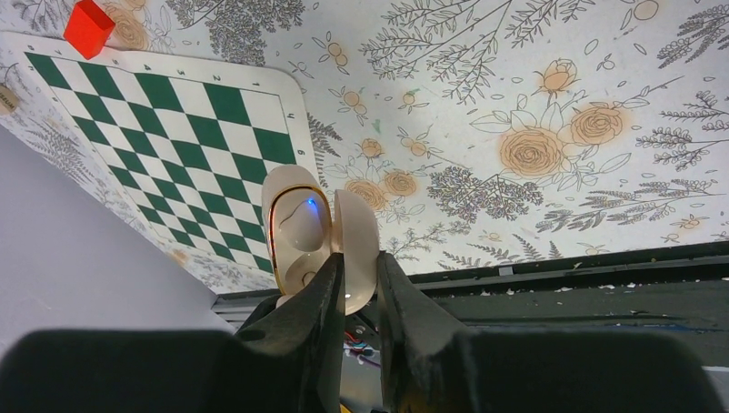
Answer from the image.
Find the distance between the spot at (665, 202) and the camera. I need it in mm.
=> around 248mm
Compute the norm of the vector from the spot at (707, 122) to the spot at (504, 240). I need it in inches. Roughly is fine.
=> around 6in
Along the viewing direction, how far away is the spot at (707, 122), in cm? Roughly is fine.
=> around 21cm
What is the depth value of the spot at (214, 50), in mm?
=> around 298mm
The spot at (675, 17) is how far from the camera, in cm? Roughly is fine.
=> around 18cm
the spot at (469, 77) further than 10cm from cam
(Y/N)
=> Y
